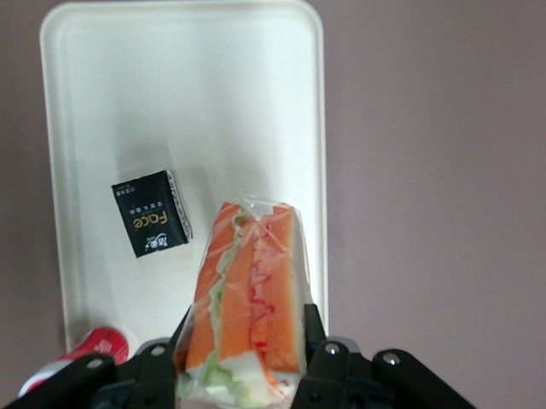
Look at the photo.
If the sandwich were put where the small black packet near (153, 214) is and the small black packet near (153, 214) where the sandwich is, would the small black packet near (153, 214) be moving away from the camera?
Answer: no
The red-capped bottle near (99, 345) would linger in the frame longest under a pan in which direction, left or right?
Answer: left
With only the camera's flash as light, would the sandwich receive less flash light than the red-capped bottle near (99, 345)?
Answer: no
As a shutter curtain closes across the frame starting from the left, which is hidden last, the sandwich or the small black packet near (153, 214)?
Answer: the sandwich
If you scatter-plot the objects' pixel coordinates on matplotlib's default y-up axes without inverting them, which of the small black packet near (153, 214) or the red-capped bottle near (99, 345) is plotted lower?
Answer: the small black packet
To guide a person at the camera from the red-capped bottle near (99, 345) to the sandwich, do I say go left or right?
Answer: right
